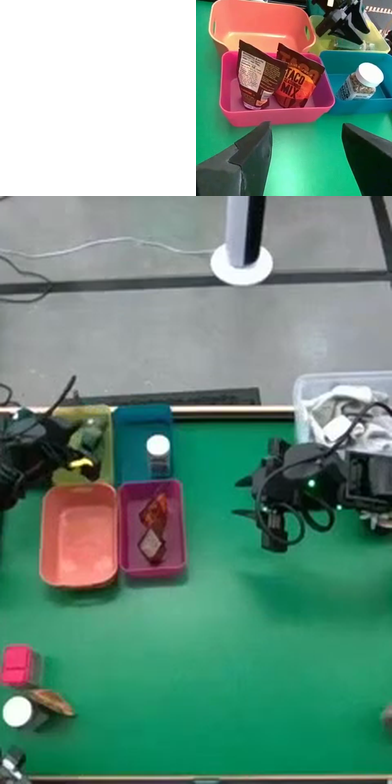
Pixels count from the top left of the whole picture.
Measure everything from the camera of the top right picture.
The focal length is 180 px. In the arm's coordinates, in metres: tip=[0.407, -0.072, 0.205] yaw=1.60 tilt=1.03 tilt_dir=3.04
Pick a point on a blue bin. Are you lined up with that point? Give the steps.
Blue bin: pixel (387, 87)
Going straight down, the gripper lands at: (272, 191)
Offset right in the image ≈ 0.254 m
Offset up in the image ≈ 0.223 m
Image right, in the arm's axes = (cos(yaw), sin(yaw)) = (cos(1.60), sin(1.60)) = (-0.029, 1.000)
Image up, in the arm's axes = (-sin(yaw), cos(yaw)) = (-1.000, -0.029)
Move = offset right * image right + offset up * image up = 0.254 * (-0.029, 1.000) + 0.223 * (-1.000, -0.029) = (-0.230, 0.248) m
Target = tip + move = (0.407, -0.072) + (-0.230, 0.248) = (0.177, 0.176) m
Distance to move = sqrt((-0.230)^2 + 0.248^2) = 0.338 m
Lined up (within 0.02 m)? 0.338 >= 0.02, so no
